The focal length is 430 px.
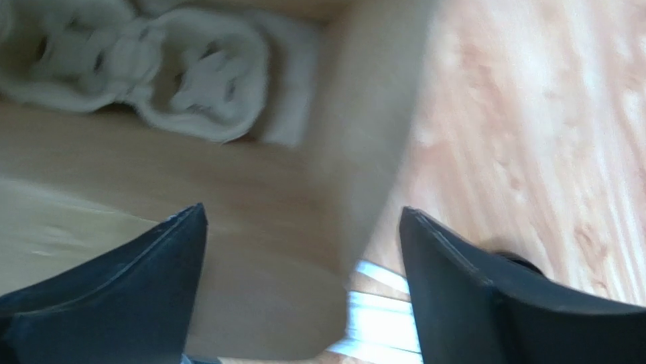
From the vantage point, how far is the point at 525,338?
6.7cm

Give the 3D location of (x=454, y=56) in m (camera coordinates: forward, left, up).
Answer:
(0.426, -0.128, 0.123)

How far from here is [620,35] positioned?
44.3 centimetres

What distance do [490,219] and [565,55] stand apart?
0.601ft

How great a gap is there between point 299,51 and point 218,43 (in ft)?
0.248

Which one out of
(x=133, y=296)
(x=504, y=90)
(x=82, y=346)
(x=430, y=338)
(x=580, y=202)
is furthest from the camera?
(x=580, y=202)

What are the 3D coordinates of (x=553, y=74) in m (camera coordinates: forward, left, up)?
(0.445, -0.234, 0.110)

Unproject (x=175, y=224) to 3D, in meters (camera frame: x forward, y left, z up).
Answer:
(0.121, 0.042, -0.012)

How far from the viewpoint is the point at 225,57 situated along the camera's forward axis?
384mm

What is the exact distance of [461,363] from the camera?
94mm

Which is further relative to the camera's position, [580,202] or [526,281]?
[580,202]

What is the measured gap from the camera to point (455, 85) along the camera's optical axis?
433 mm

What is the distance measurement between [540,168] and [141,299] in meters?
0.466

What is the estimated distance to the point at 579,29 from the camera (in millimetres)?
436

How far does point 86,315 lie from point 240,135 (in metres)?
0.339

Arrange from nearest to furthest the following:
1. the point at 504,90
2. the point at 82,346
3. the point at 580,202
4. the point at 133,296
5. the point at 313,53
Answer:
1. the point at 82,346
2. the point at 133,296
3. the point at 313,53
4. the point at 504,90
5. the point at 580,202

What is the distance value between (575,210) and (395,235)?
20.5cm

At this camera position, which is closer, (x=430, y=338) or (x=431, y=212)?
(x=430, y=338)

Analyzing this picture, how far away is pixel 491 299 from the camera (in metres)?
0.078

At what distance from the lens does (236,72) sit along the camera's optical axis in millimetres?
387

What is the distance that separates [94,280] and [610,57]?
0.520 metres

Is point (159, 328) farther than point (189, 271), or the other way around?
point (189, 271)

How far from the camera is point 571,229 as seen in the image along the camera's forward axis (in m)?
0.494
